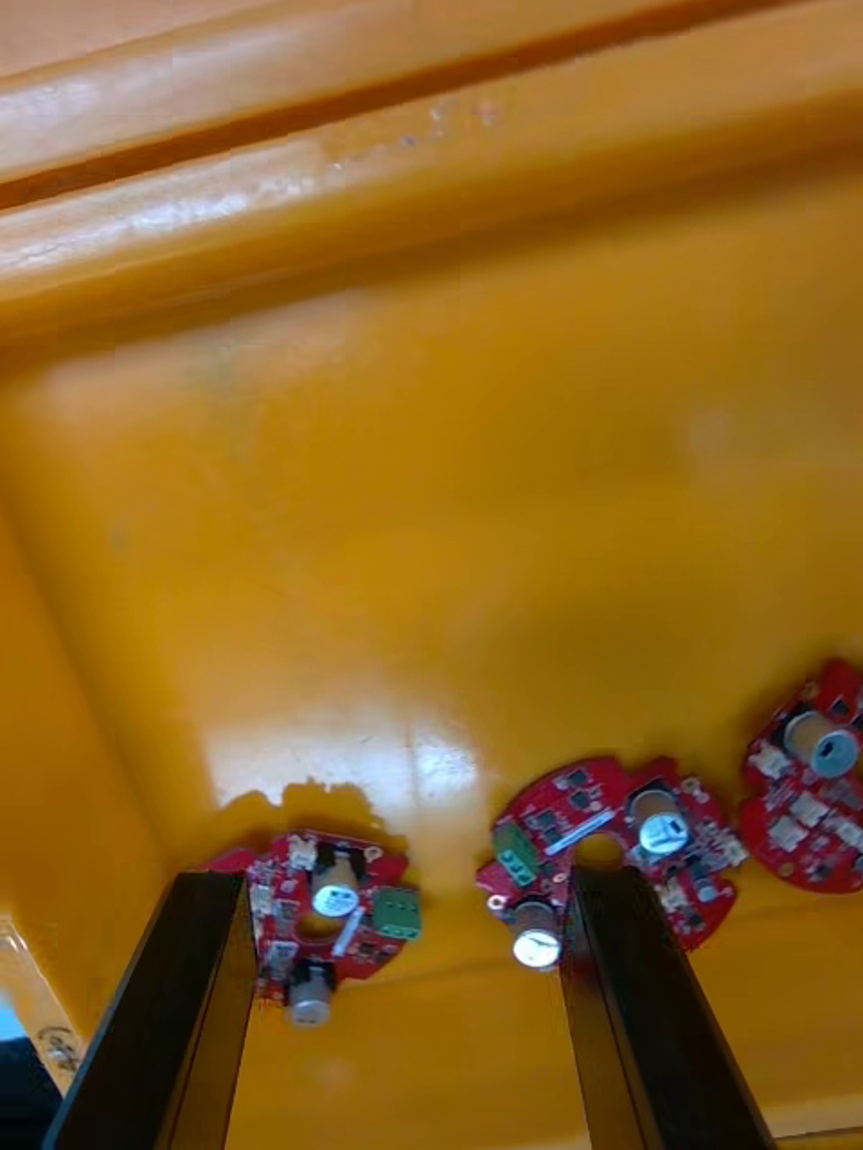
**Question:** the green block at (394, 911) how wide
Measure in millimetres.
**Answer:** 17 mm

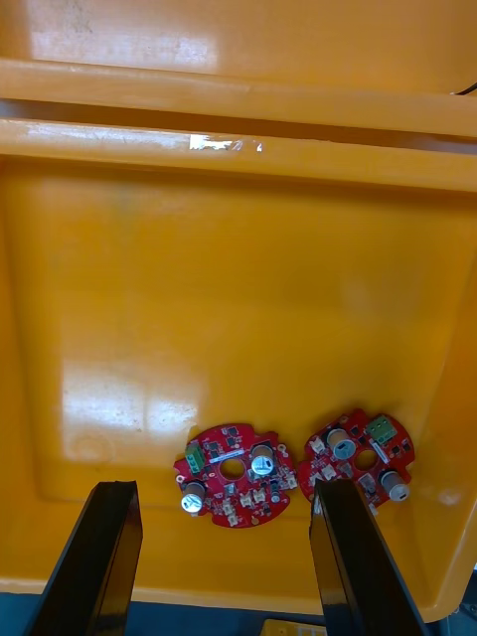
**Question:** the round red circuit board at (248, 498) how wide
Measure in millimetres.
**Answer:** 73 mm

